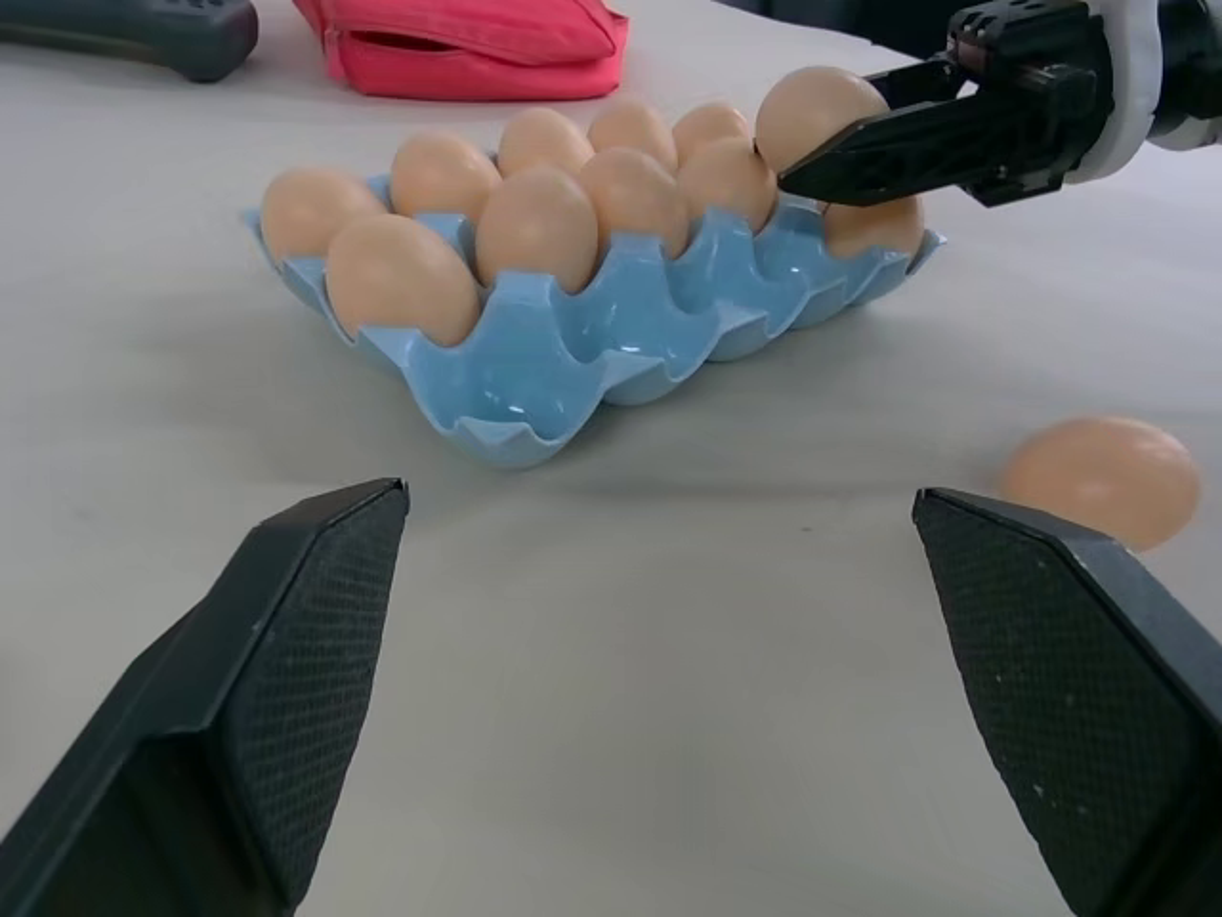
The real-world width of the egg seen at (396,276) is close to 40 millimeters.
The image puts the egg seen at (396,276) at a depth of 197 millimeters.
